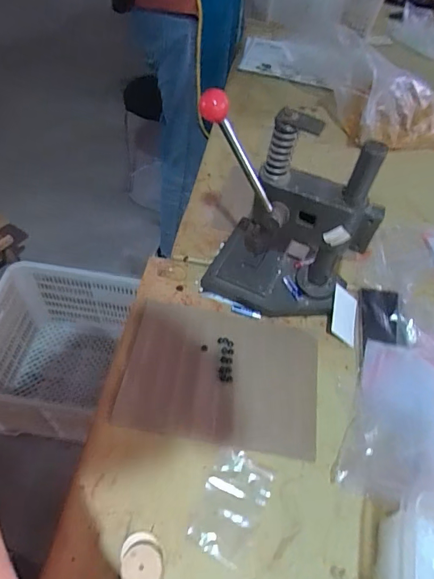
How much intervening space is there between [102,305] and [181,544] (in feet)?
3.261

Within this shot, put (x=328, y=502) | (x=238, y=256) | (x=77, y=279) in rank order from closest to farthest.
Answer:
1. (x=328, y=502)
2. (x=238, y=256)
3. (x=77, y=279)

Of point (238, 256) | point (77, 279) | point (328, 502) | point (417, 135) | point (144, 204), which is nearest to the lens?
point (328, 502)

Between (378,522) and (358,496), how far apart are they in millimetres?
35

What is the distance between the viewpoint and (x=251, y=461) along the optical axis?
0.545 m

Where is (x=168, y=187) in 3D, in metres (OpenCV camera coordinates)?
(-0.160, -0.338, 1.376)

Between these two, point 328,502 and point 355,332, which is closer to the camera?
point 328,502

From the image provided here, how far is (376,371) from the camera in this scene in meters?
0.631

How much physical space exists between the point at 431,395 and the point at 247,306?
29.5 centimetres

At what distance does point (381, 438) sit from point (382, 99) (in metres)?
0.730

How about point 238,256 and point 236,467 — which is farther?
point 238,256

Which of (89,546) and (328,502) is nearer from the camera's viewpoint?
(89,546)

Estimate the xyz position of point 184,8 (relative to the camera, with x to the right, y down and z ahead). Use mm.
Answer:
(-78, -681, 1005)

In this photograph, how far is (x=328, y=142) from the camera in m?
1.087

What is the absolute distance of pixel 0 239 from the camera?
1497 millimetres

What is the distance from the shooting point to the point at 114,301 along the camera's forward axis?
4.467 ft

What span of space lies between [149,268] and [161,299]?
0.066 metres

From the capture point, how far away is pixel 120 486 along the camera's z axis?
51.5cm

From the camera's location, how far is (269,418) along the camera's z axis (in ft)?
2.021

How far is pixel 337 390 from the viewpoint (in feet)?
2.051

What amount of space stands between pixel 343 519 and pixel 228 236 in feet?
1.622

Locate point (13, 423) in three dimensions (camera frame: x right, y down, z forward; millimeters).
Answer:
(-591, 389, 1207)

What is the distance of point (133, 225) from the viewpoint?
187.4 cm
